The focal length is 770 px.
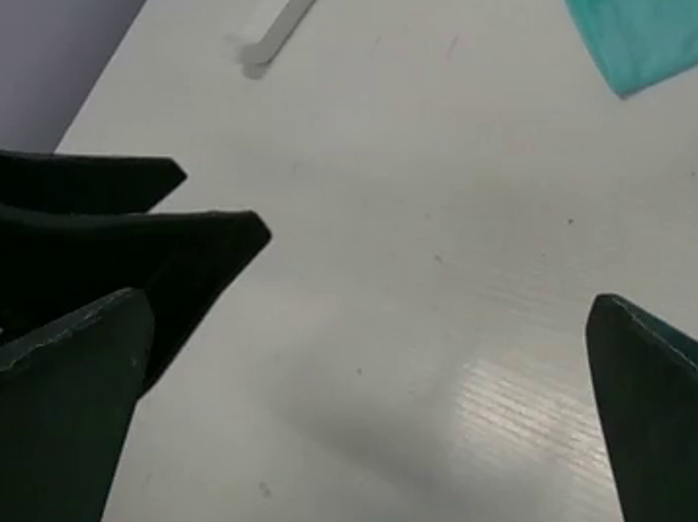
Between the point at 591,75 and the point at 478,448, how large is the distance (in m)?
0.218

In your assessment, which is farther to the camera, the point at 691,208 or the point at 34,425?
the point at 691,208

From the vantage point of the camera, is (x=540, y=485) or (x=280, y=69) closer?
(x=540, y=485)

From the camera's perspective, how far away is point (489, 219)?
427 millimetres

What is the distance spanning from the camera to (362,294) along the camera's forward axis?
45.4 cm

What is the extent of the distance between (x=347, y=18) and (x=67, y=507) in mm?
496

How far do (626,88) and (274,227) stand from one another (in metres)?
0.239

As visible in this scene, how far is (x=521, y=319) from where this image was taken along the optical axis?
39.3 cm

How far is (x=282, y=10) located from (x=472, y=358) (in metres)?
0.322

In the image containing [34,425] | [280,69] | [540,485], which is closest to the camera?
[34,425]

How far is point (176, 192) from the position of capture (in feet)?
1.926

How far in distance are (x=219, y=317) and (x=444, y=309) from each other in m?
0.164

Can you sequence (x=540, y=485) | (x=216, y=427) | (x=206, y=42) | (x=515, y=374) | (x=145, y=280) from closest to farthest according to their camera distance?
1. (x=145, y=280)
2. (x=540, y=485)
3. (x=515, y=374)
4. (x=216, y=427)
5. (x=206, y=42)

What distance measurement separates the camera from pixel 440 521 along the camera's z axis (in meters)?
0.375

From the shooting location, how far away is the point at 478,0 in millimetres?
500

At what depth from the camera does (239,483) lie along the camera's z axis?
1.471ft

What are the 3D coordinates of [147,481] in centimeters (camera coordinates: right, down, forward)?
(-12.3, 13.5, 48.5)

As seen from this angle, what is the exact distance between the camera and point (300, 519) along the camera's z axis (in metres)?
0.417

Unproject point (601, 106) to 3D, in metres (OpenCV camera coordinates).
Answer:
(0.141, -0.086, 0.417)

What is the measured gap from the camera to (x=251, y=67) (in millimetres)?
601

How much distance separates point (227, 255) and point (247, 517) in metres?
0.220

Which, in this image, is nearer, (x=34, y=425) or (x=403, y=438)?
(x=34, y=425)

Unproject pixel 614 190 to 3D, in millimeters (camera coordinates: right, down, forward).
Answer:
(139, -37, 392)
